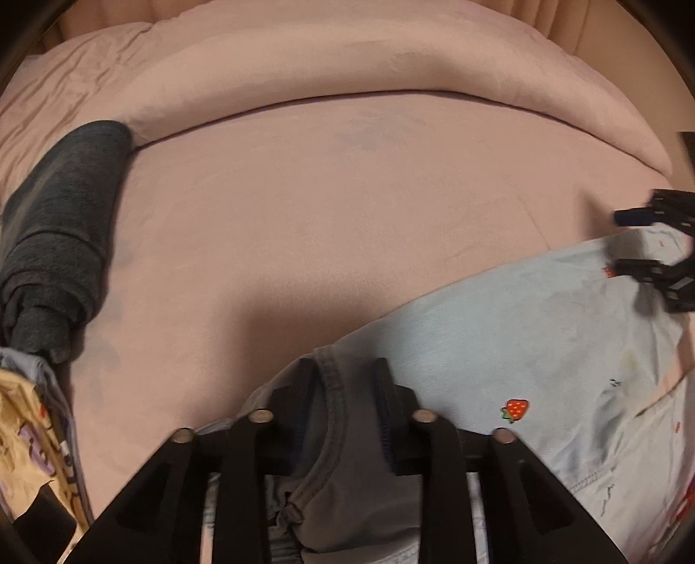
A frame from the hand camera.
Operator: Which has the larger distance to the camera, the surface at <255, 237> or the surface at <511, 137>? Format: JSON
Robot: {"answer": "surface at <511, 137>"}
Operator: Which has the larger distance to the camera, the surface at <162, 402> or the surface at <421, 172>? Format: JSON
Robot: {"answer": "surface at <421, 172>"}
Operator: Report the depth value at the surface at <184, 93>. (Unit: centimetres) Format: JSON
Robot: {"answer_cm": 19.4}
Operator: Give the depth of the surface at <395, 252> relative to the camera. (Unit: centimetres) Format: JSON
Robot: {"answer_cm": 18.0}
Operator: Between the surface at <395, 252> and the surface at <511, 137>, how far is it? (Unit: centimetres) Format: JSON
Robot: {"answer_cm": 23.4}
